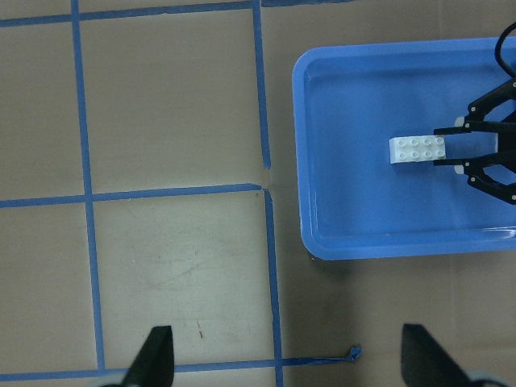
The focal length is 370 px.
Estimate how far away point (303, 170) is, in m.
0.47
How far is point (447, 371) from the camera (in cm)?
11.1
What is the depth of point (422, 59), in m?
0.48
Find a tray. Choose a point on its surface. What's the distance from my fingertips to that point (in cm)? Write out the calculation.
Where the fingertips would meet: pixel (288, 328), depth ≈ 16.0 cm
Tray: pixel (387, 246), depth ≈ 47.0 cm
Ahead = object depth - fingertip depth = 47.0 - 16.0 = 31.0 cm
Right of the fingertips ≈ 14.7 cm
Down from the fingertips ≈ 0.9 cm
Distance = √(ahead² + right² + down²) = √(31.0² + 14.7² + 0.9²) = 34.3 cm
